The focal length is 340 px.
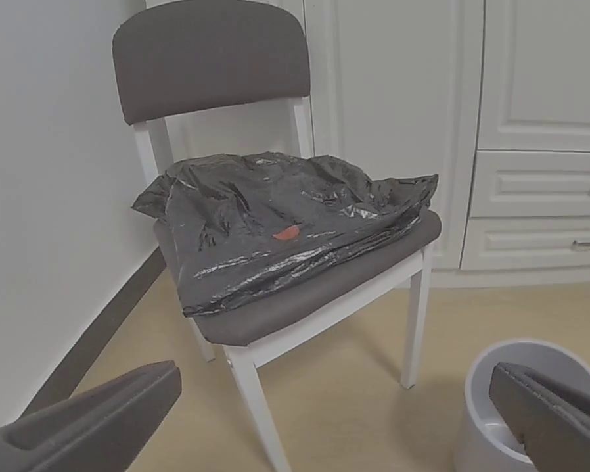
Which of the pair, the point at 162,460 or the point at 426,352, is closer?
the point at 162,460

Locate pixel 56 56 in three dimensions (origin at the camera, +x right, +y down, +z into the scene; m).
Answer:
(-0.606, -0.425, 0.684)

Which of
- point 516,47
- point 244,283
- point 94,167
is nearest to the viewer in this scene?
point 244,283

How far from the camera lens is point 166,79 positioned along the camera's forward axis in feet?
1.764

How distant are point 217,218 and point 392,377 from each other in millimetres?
568

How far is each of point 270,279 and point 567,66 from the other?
2.663 feet

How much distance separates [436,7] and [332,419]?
35.89 inches

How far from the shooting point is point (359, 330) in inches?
35.25

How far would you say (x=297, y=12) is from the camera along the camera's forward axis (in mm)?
655

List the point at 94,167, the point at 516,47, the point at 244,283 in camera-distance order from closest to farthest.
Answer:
the point at 244,283 → the point at 516,47 → the point at 94,167

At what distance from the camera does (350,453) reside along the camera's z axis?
61.2 cm

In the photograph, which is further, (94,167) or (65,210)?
(94,167)

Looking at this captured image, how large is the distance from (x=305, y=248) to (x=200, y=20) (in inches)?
18.19

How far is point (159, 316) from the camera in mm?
1019

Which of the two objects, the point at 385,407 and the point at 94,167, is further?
the point at 94,167

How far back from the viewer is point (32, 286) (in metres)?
0.689

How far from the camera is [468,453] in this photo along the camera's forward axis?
1.484ft

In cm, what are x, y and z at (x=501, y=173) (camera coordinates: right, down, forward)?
(51.2, -14.9, 74.3)

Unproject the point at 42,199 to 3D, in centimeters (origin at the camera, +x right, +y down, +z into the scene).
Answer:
(-60.1, -7.3, 71.0)

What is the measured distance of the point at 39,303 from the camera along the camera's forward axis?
0.705 metres

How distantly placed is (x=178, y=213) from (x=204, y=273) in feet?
0.365

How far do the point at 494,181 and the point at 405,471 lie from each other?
2.253 ft

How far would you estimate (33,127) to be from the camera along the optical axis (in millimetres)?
655
